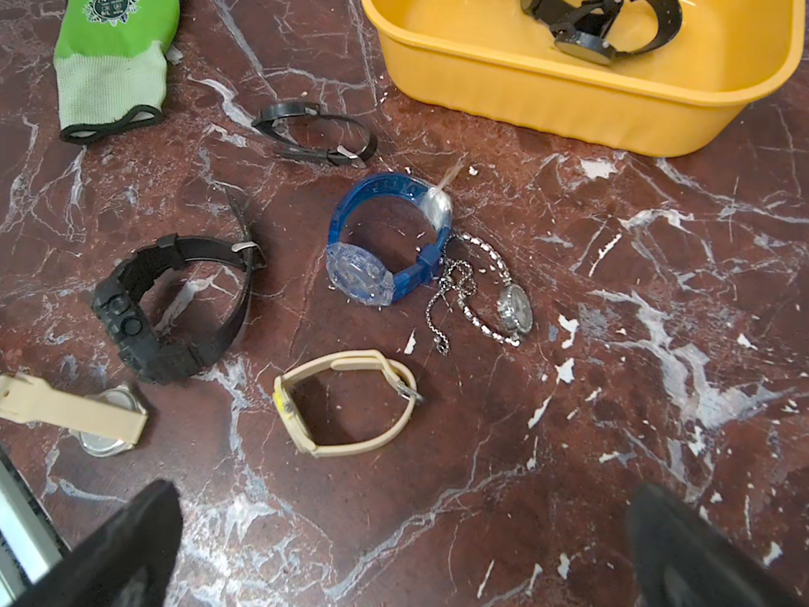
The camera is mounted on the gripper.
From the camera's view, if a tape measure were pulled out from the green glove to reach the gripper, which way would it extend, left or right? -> right
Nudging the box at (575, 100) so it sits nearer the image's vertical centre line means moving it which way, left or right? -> left
